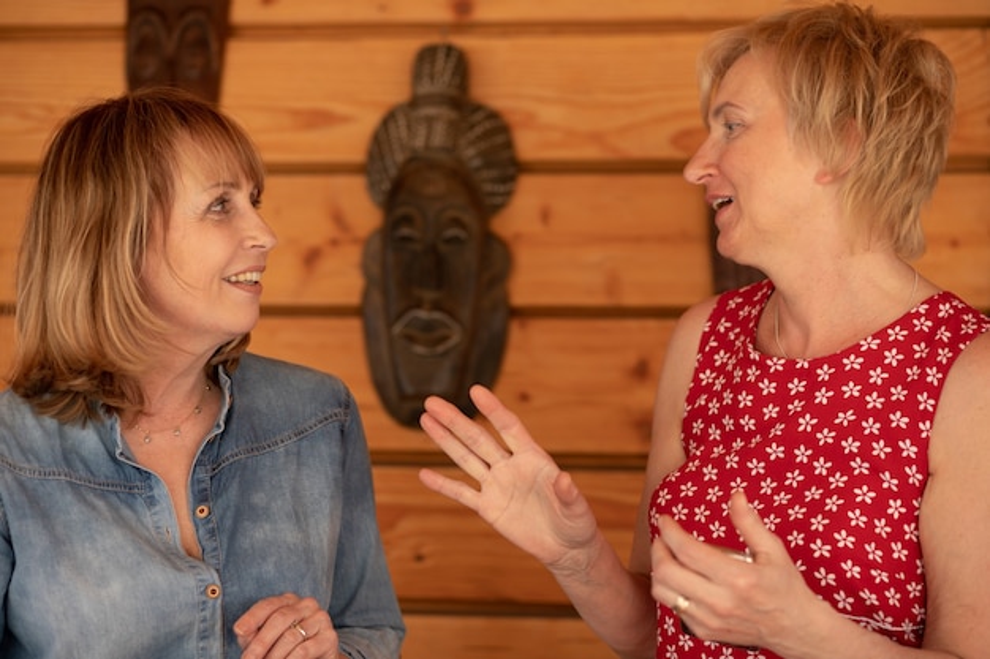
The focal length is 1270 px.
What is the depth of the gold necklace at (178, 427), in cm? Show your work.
Opposite edges: (140, 435), (212, 392)
True span ≈ 10.5 cm
Apparent span = √((212 - 140)² + (435 - 392)²) = 84 px
Depth = focal length × true span / apparent span = 1270 × 10.5 / 84 = 158.8 cm
